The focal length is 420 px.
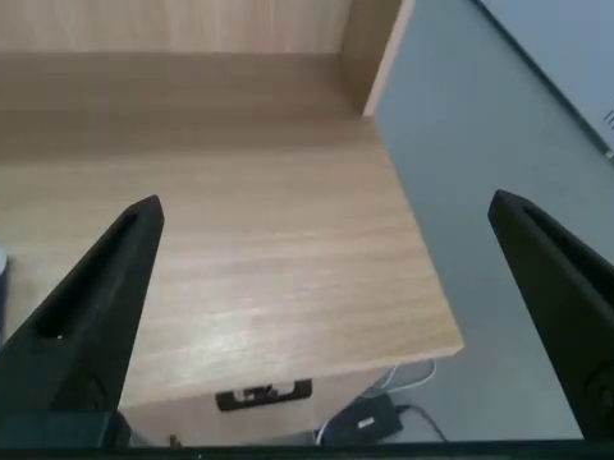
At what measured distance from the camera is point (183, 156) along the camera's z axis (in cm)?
51.6

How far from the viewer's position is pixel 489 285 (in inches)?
56.31

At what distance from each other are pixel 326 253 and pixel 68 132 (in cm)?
35.3

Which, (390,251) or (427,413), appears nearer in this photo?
(390,251)

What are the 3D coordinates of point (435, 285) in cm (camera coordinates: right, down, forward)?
(14.5, 6.3, 48.0)

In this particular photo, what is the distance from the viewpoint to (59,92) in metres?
0.539

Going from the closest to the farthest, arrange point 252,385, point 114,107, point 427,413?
point 252,385 < point 114,107 < point 427,413

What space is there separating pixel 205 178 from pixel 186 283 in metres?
0.141

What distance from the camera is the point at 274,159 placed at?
54.1 cm

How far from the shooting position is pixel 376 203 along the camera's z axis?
0.530 metres

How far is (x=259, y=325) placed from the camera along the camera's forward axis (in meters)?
0.418

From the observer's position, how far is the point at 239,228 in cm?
47.3

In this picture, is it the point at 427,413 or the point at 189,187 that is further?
the point at 427,413

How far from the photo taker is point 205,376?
1.258 ft

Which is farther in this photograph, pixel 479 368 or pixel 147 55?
pixel 479 368

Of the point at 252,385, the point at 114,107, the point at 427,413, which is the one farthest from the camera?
the point at 427,413

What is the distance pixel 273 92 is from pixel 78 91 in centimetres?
26.5

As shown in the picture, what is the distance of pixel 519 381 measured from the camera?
1279mm

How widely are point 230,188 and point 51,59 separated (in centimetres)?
32.8

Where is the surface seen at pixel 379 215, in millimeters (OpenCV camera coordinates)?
(89, -18, 521)

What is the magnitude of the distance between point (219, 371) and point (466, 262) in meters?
1.244

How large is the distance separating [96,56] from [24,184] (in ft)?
0.764

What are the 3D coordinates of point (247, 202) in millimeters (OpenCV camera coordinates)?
(-71, -33, 495)
